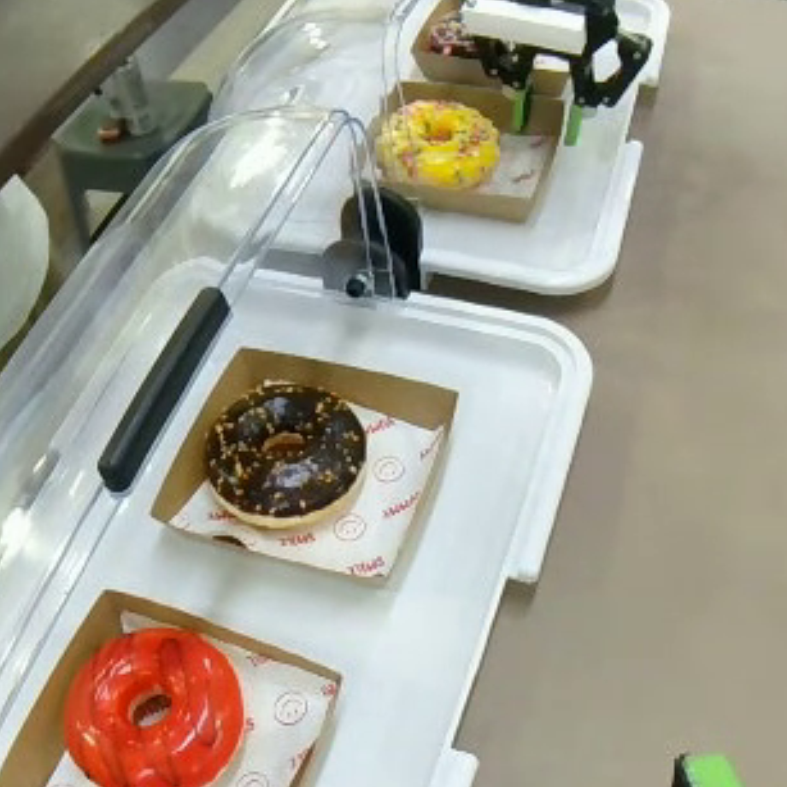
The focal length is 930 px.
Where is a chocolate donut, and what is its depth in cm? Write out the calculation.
Pixel: (288, 444)
Edges: (206, 455), (365, 455)
Size in the image = 365 - 206 = 159 px
True size ~ 9.0 cm
Distance = focal length * true size / size in the image = 930 * 9.0 / 159 = 52.6 cm
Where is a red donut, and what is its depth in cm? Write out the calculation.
Pixel: (167, 757)
Edges: (65, 715), (242, 715)
Size in the image = 242 - 65 = 177 px
True size ~ 9.0 cm
Distance = focal length * true size / size in the image = 930 * 9.0 / 177 = 47.3 cm
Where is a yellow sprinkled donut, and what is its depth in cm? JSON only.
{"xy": [434, 142], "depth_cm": 66.3}
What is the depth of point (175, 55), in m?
2.27
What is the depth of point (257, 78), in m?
0.49
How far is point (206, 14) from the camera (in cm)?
238.8
